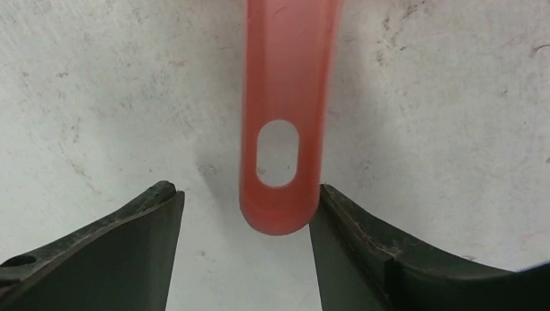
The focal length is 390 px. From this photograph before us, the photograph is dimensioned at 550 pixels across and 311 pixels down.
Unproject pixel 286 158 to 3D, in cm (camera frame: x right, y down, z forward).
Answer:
(0.5, 0.1, 17.2)

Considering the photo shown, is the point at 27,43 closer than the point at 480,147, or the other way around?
the point at 27,43

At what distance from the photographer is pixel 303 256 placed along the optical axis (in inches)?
8.10

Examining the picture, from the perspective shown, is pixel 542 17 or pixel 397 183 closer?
pixel 542 17

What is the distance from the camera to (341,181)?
180 millimetres

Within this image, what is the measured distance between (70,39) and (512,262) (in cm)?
23.4

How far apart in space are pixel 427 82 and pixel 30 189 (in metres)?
0.182

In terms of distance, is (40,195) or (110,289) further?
(40,195)

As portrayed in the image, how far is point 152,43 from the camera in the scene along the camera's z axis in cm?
14.2

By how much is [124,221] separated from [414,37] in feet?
0.384

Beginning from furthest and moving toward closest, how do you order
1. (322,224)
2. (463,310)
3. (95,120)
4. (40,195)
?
(40,195) > (95,120) > (322,224) > (463,310)

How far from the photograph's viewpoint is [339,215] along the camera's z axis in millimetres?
108

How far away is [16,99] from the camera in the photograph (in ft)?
0.499

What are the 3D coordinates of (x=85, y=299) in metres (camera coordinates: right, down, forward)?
(-0.033, 0.025, 0.066)

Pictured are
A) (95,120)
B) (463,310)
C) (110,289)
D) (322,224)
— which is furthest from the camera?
(95,120)

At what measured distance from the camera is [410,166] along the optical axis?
17.6 centimetres

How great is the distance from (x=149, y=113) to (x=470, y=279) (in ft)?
0.456

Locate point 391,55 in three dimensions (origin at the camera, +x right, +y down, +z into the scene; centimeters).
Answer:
(4.3, -3.7, 14.8)

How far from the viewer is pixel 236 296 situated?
0.223 meters

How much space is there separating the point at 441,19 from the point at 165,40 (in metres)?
0.100

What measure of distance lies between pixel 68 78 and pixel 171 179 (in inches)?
2.38

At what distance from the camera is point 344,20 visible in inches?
5.50

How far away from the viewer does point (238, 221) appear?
0.192 metres
